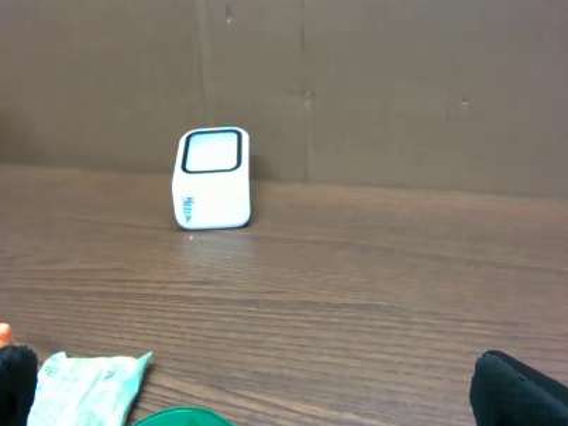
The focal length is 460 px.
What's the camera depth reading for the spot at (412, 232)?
51.4cm

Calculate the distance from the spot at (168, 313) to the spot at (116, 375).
9.5cm

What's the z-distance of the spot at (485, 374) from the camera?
9.4cm

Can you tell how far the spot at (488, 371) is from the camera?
9.3cm

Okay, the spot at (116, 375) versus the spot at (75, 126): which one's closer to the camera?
The spot at (116, 375)

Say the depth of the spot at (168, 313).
40.1cm

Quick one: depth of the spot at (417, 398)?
31.2cm

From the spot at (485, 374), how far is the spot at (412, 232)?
43.3cm

